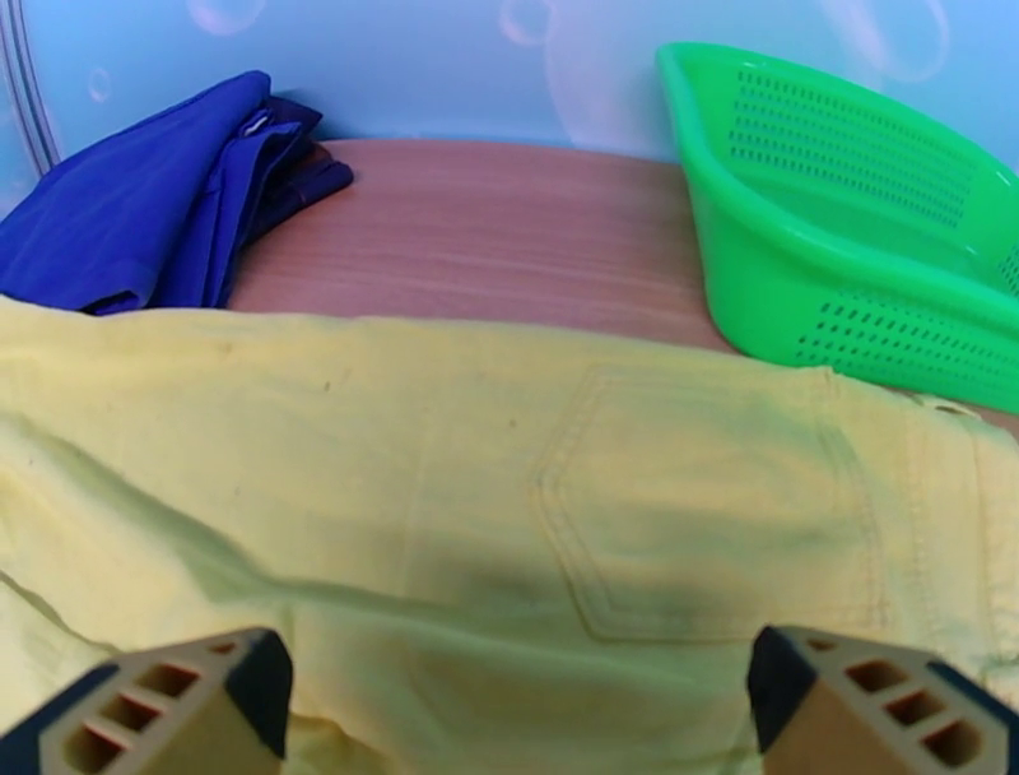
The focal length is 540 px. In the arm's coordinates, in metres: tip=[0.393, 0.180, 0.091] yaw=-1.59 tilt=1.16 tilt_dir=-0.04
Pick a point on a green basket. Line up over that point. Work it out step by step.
Green basket: pixel (857, 230)
Going straight down, the gripper lands at: (522, 705)
Offset right in the image ≈ 0.249 m
Offset up in the image ≈ 0.276 m
Image right, in the arm's axes = (cos(yaw), sin(yaw)) = (cos(-1.59), sin(-1.59)) = (-0.019, -1.000)
Image up, in the arm's axes = (-sin(yaw), cos(yaw)) = (1.000, -0.019)
Move = offset right × image right + offset up × image up = 0.249 × (-0.019, -1.000) + 0.276 × (1.000, -0.019) = (0.271, -0.254) m
Target = tip + move = (0.393, 0.180) + (0.271, -0.254) = (0.664, -0.074) m
Distance to move = √(0.271² + (-0.254)²) = 0.371 m
Already lined up (within 0.02 m)? 0.371 ≥ 0.02, so no
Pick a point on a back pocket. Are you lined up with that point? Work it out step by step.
Back pocket: pixel (702, 499)
Going straight down, the gripper lands at: (522, 705)
Offset right in the image ≈ 0.069 m
Offset up in the image ≈ 0.072 m
Image right, in the arm's axes = (cos(yaw), sin(yaw)) = (cos(-1.59), sin(-1.59)) = (-0.019, -1.000)
Image up, in the arm's axes = (-sin(yaw), cos(yaw)) = (1.000, -0.019)
Move = offset right × image right + offset up × image up = 0.069 × (-0.019, -1.000) + 0.072 × (1.000, -0.019) = (0.071, -0.070) m
Target = tip + move = (0.393, 0.180) + (0.071, -0.070) = (0.464, 0.110) m
Distance to move = √(0.071² + (-0.070)²) = 0.100 m
Lined up (within 0.02 m)? 0.100 ≥ 0.02, so no
